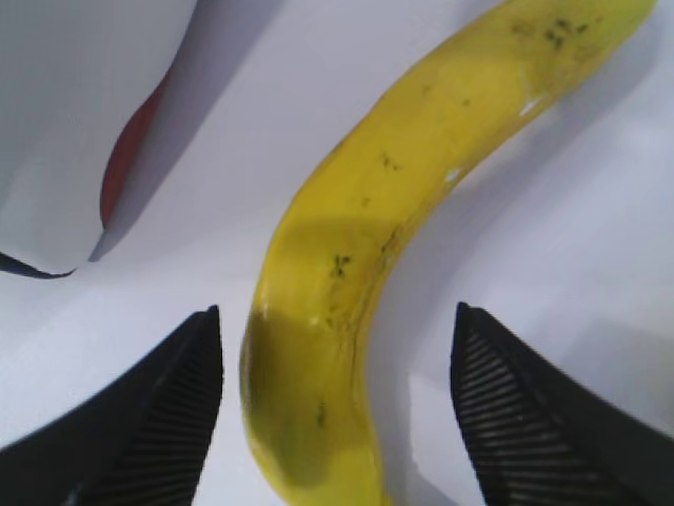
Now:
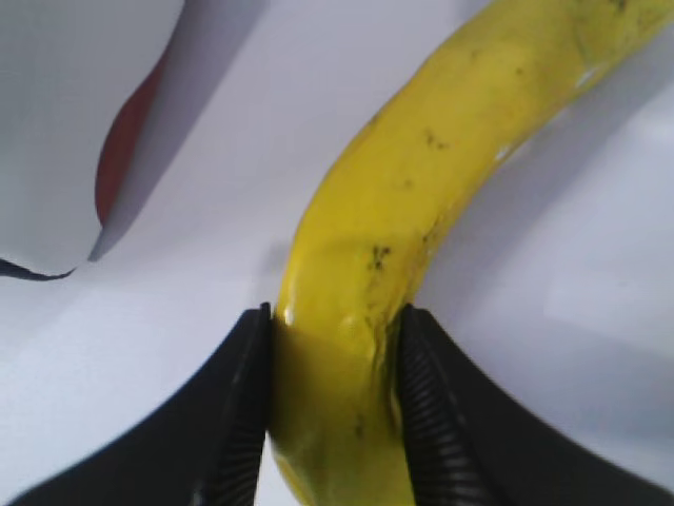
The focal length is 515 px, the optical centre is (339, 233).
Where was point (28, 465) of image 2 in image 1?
hidden
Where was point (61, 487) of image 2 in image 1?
on the gripper
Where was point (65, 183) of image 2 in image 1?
[72, 189]
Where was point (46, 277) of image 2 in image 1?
[50, 276]
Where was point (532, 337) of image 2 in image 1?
hidden
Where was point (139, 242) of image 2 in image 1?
[138, 246]
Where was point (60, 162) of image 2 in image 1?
[69, 169]
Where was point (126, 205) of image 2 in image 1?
[127, 209]
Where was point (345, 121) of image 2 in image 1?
[337, 139]
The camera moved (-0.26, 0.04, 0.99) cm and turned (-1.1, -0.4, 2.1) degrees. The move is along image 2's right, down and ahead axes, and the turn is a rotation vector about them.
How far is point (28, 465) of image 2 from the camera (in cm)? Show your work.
Same point in image 1: hidden, so can't triangulate
Estimated depth ≈ 15.5 cm
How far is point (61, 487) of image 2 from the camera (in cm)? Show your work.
Same point in image 1: it moves with the camera, so can't triangulate
Estimated depth ≈ 5.8 cm
